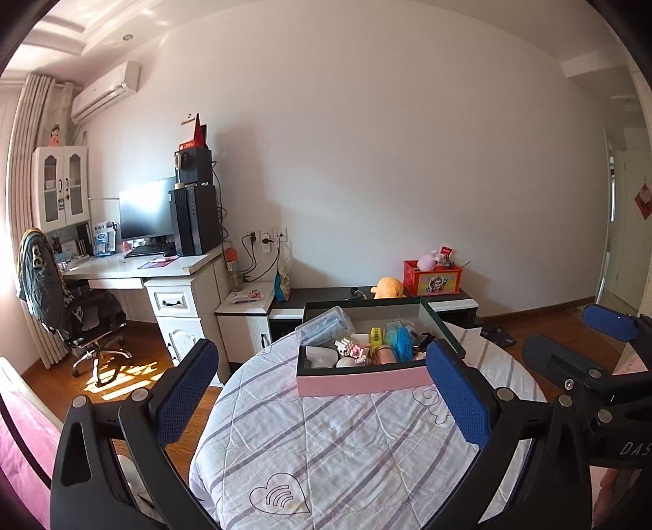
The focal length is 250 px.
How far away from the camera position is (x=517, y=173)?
4.402 feet

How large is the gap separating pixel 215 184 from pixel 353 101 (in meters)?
1.00

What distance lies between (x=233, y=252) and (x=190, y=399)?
57.39 inches

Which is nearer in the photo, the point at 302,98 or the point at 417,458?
the point at 417,458

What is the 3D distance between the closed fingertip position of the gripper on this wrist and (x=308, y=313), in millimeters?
438

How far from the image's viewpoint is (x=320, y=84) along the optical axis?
1.25 meters

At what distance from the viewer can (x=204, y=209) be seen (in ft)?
4.04

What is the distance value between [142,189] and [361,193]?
4.671 ft

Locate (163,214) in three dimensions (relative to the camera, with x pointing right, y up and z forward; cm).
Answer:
(-98.0, 33.7, 132.6)

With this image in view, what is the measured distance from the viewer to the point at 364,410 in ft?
1.07

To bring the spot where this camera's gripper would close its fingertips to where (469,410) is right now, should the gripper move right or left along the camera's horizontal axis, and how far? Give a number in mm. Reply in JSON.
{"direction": "right", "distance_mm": 53}

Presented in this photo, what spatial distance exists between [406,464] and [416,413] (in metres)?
0.09

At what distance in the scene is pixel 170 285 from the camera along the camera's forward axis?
3.401 ft

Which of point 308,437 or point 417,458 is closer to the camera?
point 417,458

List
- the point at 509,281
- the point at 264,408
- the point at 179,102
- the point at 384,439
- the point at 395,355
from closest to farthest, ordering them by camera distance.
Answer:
1. the point at 384,439
2. the point at 264,408
3. the point at 395,355
4. the point at 179,102
5. the point at 509,281

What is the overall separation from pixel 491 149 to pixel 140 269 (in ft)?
7.55

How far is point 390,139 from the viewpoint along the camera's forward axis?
1.34m

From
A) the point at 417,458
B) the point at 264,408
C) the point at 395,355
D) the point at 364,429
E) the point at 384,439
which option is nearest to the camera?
the point at 417,458

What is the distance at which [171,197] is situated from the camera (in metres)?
1.10

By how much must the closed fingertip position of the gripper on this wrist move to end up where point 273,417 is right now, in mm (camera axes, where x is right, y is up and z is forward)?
(-69, -184, 186)

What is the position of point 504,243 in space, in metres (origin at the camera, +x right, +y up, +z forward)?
(1.371, 0.182, 1.492)

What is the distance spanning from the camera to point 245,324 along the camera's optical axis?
126.0 cm

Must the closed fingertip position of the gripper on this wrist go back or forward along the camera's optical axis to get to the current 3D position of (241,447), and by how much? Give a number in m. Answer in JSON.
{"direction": "forward", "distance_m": 0.129}

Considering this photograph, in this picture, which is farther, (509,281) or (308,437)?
(509,281)

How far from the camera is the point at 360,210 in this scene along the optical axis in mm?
1468

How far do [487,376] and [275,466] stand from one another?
37.4cm

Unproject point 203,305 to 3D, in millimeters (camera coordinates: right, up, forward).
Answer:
(-578, -187, 1136)
